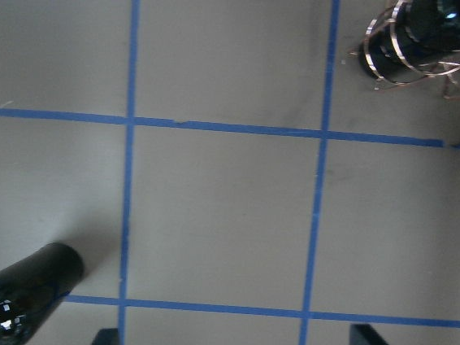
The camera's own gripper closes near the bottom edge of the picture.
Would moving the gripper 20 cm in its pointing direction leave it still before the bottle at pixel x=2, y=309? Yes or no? no
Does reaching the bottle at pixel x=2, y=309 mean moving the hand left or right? The side of the gripper that the bottle at pixel x=2, y=309 is on is the left.
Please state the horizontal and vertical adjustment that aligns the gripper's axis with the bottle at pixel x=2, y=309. The sideways and vertical offset from the gripper's axis to the bottle at pixel x=2, y=309 is 19.0 cm to the left and 5.8 cm down.
